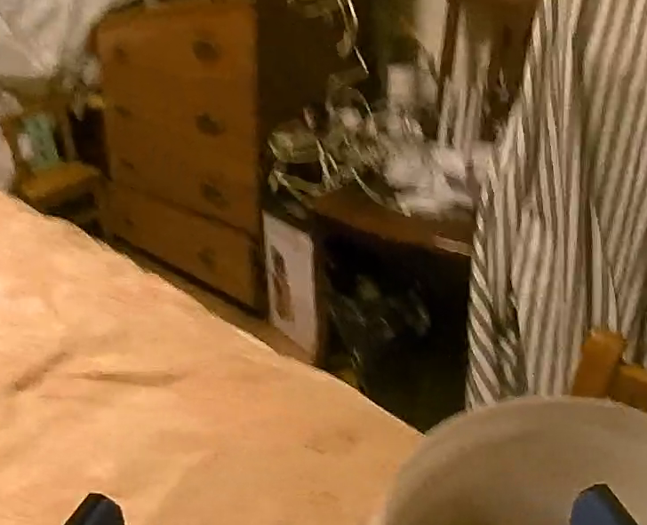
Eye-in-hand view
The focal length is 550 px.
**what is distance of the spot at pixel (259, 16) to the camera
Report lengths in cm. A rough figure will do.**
113

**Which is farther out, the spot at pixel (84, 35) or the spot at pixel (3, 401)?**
spot at pixel (84, 35)

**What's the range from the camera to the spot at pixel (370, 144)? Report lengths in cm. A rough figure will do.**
117

